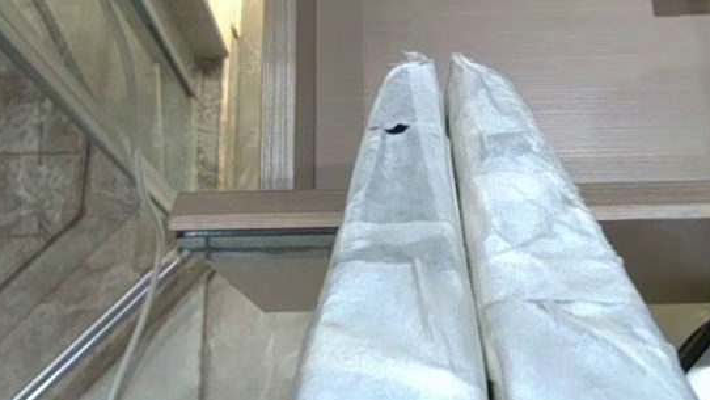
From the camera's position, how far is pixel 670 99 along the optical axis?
1.717 ft

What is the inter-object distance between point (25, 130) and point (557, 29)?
0.483 metres

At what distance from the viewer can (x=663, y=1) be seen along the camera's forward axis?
0.538m

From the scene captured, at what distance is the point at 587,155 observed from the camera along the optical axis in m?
0.514

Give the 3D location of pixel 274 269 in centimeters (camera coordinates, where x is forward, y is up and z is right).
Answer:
(37.4, -3.0, -3.6)

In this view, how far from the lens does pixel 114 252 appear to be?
0.723 metres

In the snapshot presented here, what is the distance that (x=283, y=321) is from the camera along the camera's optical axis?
2.393ft

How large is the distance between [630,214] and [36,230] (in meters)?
0.554

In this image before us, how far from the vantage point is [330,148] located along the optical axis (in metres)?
0.518

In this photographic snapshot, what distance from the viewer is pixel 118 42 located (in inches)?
21.41

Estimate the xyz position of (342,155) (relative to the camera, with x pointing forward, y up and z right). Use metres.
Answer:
(0.508, 0.028, -0.009)

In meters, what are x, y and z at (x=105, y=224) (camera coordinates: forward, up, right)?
(0.731, -0.020, -0.216)

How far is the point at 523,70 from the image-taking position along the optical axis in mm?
530

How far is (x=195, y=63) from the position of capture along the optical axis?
73.5 centimetres
